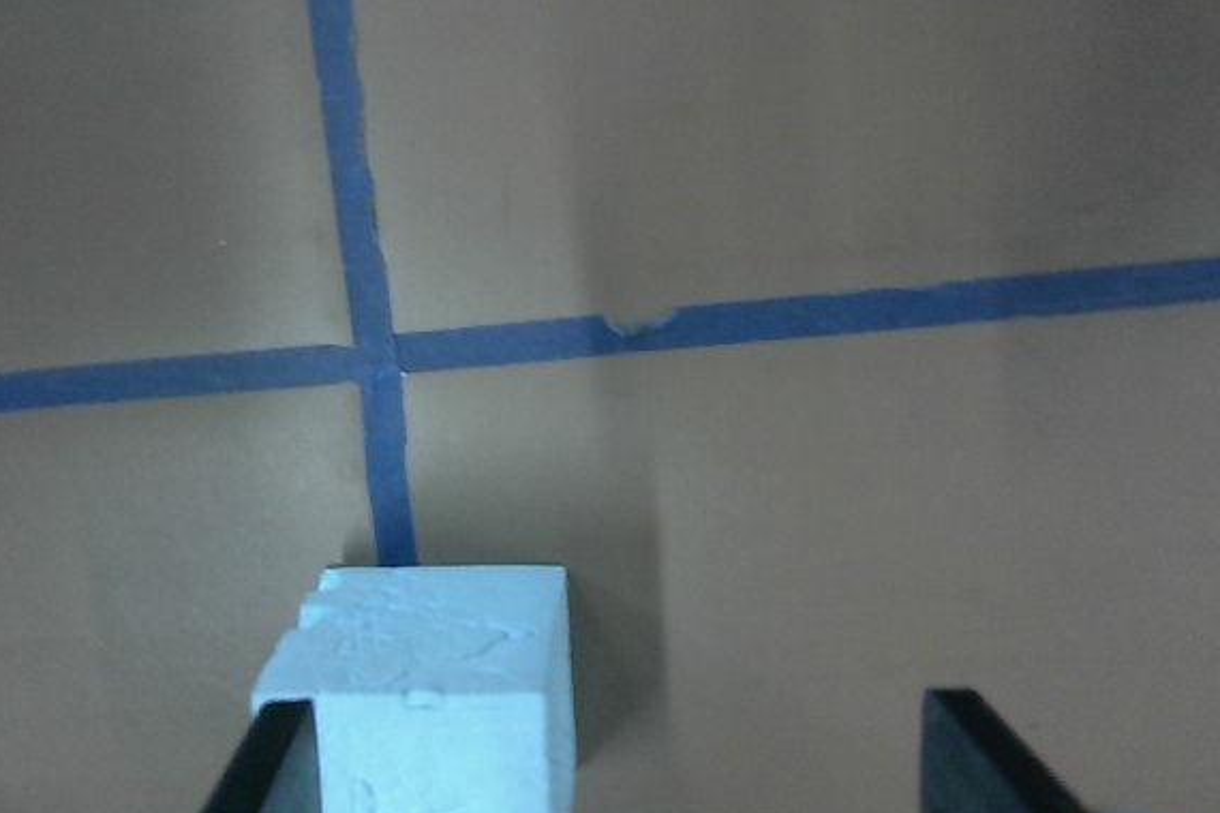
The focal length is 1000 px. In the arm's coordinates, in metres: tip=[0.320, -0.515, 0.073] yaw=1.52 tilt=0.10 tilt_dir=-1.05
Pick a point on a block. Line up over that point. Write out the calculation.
Block: pixel (433, 668)
Spot straight below the gripper: (616, 541)
Gap right in the image ~ -0.037 m
Gap up in the image ~ -0.010 m
Image right, in the arm's axes = (cos(yaw), sin(yaw)) = (cos(1.52), sin(1.52)) = (0.051, 0.999)
Image up, in the arm's axes = (-sin(yaw), cos(yaw)) = (-0.999, 0.051)
Move = gap right * image right + gap up * image up = -0.037 * (0.051, 0.999) + (-0.010) * (-0.999, 0.051) = (0.008, -0.037) m
Target = tip + move = (0.320, -0.515) + (0.008, -0.037) = (0.328, -0.552) m
Distance to move = sqrt(0.008**2 + (-0.037)**2) = 0.038 m
Already lined up (within 0.02 m)? 0.038 >= 0.02, so no
